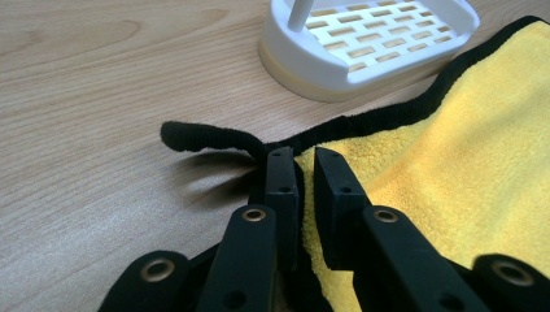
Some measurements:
cloth visible? Reply YES or NO. Answer: YES
What's the range from the camera to the surface at <357, 98>? Tell me briefly. Answer: Measured from the camera, the surface at <357, 98> is 15.8 cm away.
